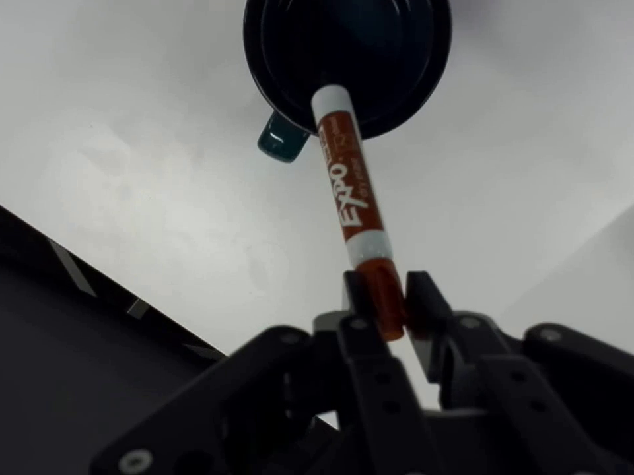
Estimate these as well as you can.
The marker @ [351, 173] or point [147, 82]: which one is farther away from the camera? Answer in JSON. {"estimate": "point [147, 82]"}
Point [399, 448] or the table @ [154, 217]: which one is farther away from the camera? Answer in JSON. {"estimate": "table @ [154, 217]"}
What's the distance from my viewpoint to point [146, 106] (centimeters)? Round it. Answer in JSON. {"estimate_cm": 35}
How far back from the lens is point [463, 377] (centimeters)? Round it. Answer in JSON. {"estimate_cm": 11}
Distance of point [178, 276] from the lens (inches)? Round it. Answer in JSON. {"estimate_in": 16}
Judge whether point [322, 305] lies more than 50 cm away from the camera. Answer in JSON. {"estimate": false}
